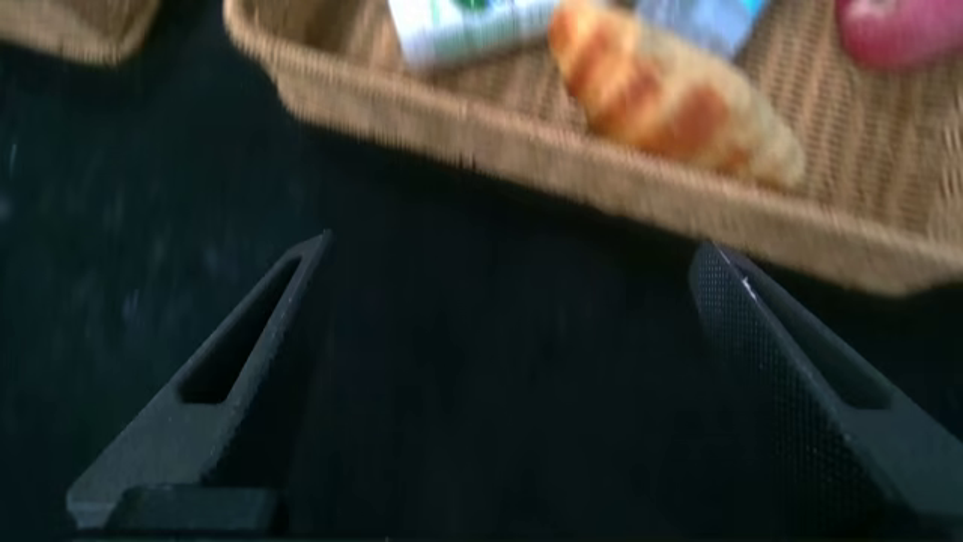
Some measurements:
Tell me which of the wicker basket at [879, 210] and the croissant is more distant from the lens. The wicker basket.
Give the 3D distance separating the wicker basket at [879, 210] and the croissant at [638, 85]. About 7.1 in.
